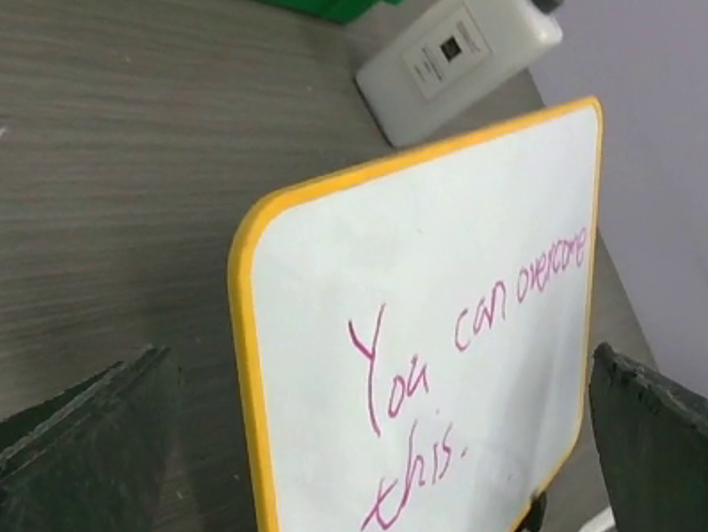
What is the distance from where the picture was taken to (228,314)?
41.6cm

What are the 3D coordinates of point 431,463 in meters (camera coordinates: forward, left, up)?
(0.349, -0.039, -0.100)

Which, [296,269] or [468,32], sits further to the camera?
[468,32]

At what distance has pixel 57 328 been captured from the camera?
0.34 metres

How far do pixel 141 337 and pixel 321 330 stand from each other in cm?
15.5

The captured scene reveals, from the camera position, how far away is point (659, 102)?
2.632ft

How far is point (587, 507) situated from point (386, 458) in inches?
13.94

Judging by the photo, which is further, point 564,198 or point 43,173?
point 564,198

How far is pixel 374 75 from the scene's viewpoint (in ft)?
1.93

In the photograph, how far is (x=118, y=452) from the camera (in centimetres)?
11.6

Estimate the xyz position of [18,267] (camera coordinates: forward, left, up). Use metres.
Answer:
(0.345, 0.160, -0.001)

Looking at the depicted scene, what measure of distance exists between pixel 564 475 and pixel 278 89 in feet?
1.29

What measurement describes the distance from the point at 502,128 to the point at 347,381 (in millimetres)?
157

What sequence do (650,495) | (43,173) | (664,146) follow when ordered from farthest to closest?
(664,146), (43,173), (650,495)

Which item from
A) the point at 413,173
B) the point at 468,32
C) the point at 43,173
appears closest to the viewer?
the point at 413,173

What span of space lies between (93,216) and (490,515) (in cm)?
29.1

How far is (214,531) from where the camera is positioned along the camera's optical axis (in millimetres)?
355

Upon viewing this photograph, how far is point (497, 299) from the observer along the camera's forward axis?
1.239ft

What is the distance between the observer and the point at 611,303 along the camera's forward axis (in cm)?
78.0

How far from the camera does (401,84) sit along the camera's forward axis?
57.5 centimetres

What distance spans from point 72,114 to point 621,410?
0.36m

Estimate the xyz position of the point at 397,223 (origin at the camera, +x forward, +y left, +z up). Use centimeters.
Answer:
(28.4, -1.8, 1.7)

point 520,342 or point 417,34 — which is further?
point 417,34
